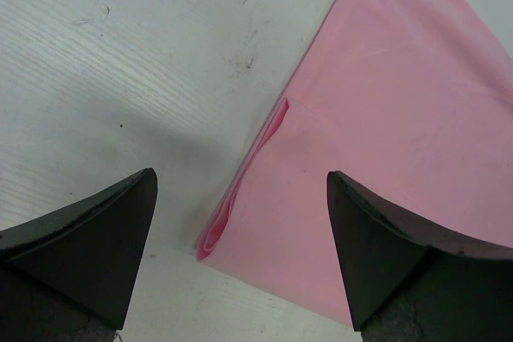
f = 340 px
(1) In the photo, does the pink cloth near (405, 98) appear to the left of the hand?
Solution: Nope
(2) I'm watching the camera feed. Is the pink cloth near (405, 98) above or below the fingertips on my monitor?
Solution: Above
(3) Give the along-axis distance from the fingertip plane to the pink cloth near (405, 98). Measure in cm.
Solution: Around 14.3 centimeters
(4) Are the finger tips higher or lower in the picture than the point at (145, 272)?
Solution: Higher
